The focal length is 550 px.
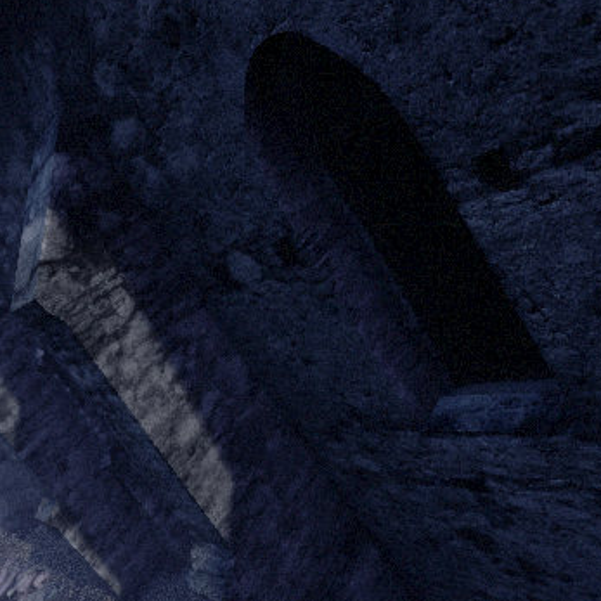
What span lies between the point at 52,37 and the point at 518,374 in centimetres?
388

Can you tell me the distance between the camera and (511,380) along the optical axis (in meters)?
3.89

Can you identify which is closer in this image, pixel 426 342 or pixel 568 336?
pixel 568 336

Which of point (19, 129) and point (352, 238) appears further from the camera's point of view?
point (19, 129)

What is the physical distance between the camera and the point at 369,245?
3.80 metres

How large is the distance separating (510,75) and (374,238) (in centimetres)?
145

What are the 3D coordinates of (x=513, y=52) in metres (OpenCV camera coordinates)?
(0.81, -0.98, 2.38)

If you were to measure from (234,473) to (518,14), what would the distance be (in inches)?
146

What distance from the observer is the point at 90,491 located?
7.84 meters

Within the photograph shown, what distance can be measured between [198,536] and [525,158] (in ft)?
12.9

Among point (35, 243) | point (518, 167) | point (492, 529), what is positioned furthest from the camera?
point (492, 529)

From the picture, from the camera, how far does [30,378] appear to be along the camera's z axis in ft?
24.6

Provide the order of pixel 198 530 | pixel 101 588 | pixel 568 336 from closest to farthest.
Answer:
pixel 568 336, pixel 198 530, pixel 101 588

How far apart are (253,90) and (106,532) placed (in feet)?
23.4

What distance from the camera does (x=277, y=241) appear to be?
3.72 m

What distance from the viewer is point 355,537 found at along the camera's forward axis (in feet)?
17.8

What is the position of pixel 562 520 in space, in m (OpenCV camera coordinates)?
(1.63, 1.42, 3.89)

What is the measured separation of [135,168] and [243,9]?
1618 mm

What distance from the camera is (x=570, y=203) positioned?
2.63 m

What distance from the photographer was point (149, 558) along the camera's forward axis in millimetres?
8303

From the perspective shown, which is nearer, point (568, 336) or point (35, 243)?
point (568, 336)

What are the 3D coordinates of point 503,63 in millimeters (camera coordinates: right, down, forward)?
(784, -954, 2421)

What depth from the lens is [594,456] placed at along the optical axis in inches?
135
